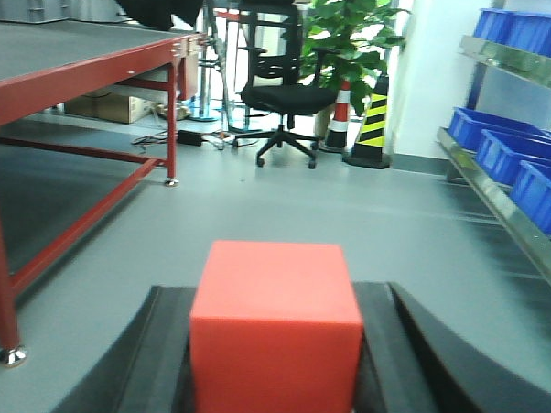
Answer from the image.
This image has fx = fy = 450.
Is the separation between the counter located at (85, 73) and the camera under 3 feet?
no
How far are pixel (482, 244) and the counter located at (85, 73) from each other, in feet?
6.4
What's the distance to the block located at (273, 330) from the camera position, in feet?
0.3
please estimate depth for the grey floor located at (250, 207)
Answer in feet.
8.2
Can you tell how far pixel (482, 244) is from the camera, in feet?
7.5
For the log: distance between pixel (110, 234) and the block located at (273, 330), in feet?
7.1
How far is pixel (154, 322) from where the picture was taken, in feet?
0.3
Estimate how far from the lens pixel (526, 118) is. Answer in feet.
9.1
